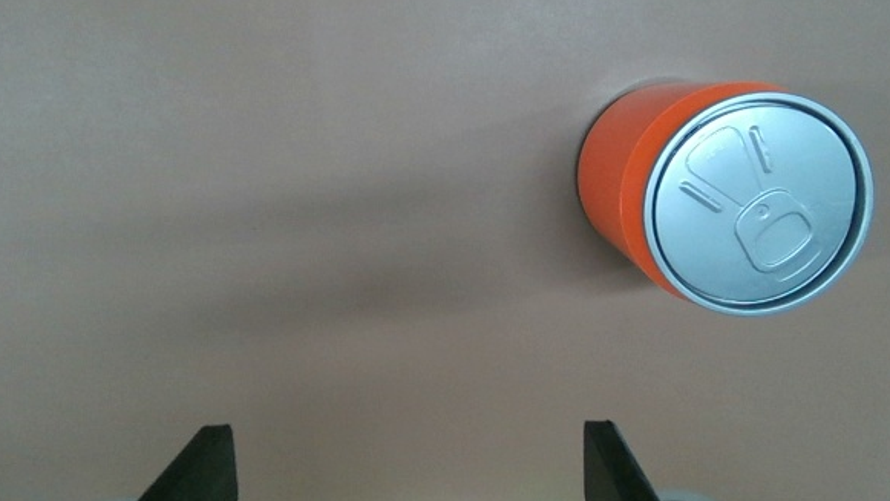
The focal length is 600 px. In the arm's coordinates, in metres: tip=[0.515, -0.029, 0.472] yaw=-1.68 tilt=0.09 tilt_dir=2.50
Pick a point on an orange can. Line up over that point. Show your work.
Orange can: at (728, 193)
Spot straight below the gripper: (454, 188)
Offset right in the image: about 0.205 m
Offset up in the image: about 0.020 m
Image right, in the arm's axes = (cos(yaw), sin(yaw)) = (cos(-1.68), sin(-1.68)) = (-0.109, -0.994)
Image up, in the arm's axes = (-sin(yaw), cos(yaw)) = (0.994, -0.109)
Move = offset right * image right + offset up * image up = 0.205 * (-0.109, -0.994) + 0.020 * (0.994, -0.109) = (-0.002, -0.206) m
Target = tip + move = (0.515, -0.029) + (-0.002, -0.206) = (0.513, -0.235) m
Distance to move = sqrt((-0.002)^2 + (-0.206)^2) = 0.206 m
Lined up already (within 0.02 m)? 0.206 >= 0.02, so no
